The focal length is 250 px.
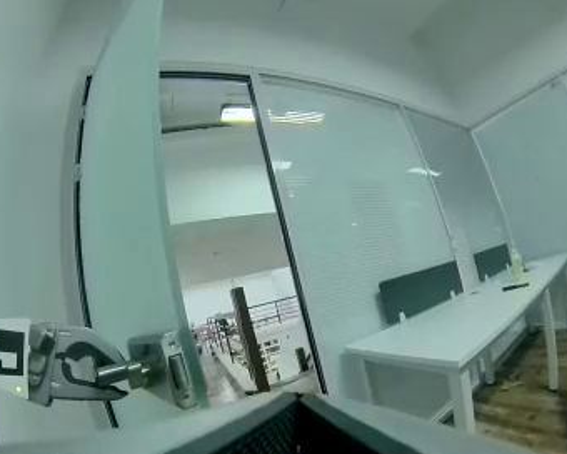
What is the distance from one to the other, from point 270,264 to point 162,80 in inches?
106.98

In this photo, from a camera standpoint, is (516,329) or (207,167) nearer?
(516,329)

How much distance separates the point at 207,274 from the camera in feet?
10.614

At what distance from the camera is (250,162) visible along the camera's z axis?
3.378 metres

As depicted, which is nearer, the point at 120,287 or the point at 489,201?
the point at 120,287

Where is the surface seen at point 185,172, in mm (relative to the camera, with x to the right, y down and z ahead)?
(-1199, -683, 3039)

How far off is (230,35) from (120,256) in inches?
58.33

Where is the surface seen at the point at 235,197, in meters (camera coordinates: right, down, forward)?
(-0.592, -0.369, 3.145)

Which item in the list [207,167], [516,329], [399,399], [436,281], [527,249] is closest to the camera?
[399,399]

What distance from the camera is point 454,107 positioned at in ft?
7.633

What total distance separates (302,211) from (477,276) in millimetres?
1480

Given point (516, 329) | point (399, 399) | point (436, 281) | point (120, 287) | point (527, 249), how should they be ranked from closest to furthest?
1. point (120, 287)
2. point (399, 399)
3. point (436, 281)
4. point (516, 329)
5. point (527, 249)

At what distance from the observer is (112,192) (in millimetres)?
935

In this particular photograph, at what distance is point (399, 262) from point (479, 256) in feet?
2.936

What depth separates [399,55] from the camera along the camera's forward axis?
7.291ft

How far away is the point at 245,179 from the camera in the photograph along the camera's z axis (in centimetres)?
327.6

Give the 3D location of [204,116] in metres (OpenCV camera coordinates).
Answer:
(-1.037, -1.464, 3.185)

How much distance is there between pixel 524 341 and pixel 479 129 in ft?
7.274

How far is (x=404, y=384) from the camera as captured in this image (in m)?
1.054

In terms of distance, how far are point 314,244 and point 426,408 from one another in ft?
3.761

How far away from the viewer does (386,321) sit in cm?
117.1

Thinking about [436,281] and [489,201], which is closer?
[436,281]

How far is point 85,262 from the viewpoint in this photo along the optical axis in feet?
2.682
